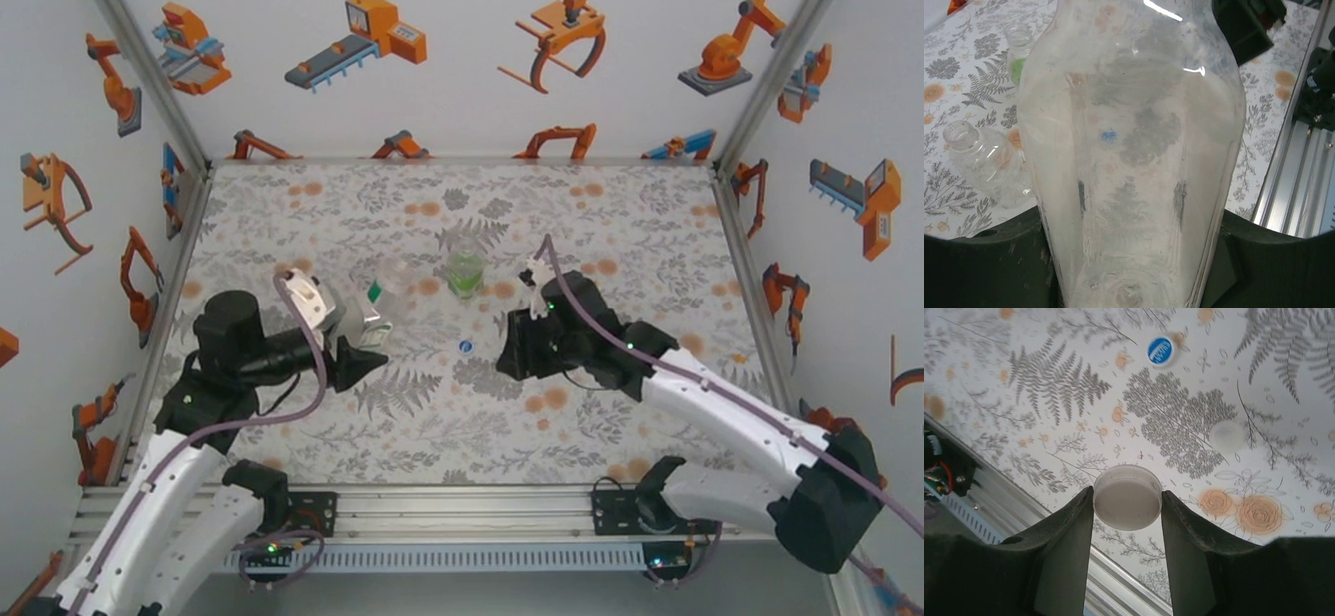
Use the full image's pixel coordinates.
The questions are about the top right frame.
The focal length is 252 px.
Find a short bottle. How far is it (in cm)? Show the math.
Location: (982, 160)
Edges: (969, 183), (1009, 140)
Apparent size = √((1009 - 969)² + (183 - 140)²) = 59 px
True size ≈ 6.2 cm
Distance = focal length × true size / apparent size = 252 × 6.2 / 59 = 26.5 cm
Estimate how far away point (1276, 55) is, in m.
0.514
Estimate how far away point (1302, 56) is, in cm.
51.4
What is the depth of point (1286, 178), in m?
0.393
